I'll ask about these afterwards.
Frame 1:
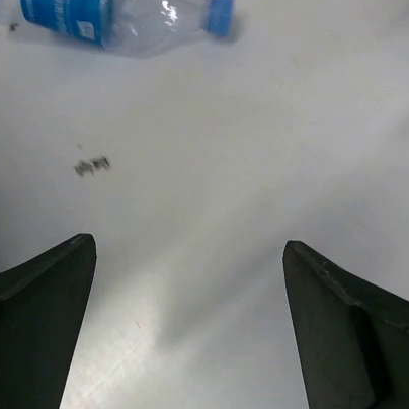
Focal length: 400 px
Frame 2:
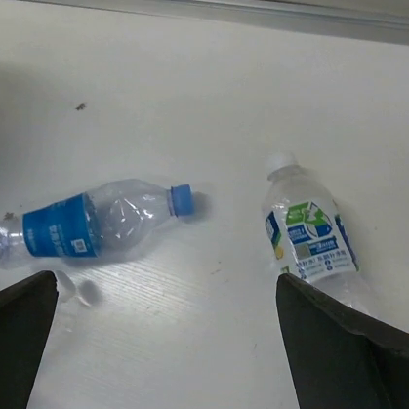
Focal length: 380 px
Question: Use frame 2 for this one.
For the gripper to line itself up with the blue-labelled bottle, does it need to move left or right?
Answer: Left

